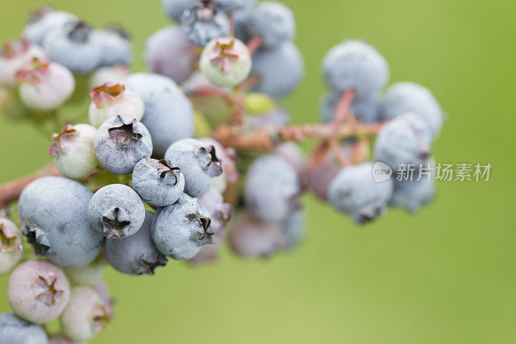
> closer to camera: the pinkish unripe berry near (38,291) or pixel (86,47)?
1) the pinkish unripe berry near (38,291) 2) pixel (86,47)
1) the pinkish unripe berry near (38,291)
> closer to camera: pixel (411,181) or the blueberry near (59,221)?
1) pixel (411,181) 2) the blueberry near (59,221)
2) the blueberry near (59,221)
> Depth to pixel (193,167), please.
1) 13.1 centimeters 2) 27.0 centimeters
1) 13.1 centimeters
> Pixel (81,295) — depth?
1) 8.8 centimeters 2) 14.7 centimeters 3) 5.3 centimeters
2) 14.7 centimeters
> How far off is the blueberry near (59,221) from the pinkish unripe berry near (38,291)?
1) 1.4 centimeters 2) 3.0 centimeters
1) 1.4 centimeters
